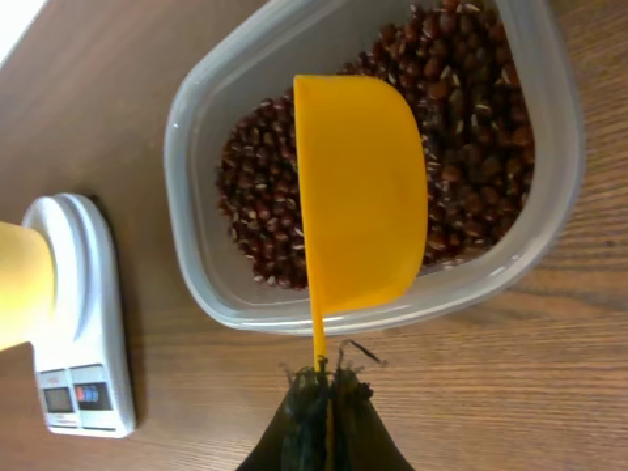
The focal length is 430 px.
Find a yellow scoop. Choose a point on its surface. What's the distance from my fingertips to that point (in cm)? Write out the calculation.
Where the fingertips would meet: pixel (331, 390), depth ≈ 9.5 cm
Yellow scoop: pixel (357, 138), depth ≈ 9.7 cm
Ahead = object depth − fingertip depth = 9.7 − 9.5 = 0.2 cm
Right of the fingertips ≈ 0.6 cm
Down from the fingertips ≈ -5.7 cm
Distance = √(ahead² + right² + down²) = √(0.2² + 0.6² + (-5.7)²) = 5.7 cm
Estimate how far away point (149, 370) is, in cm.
33.9
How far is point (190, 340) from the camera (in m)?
0.307
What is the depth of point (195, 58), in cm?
31.2
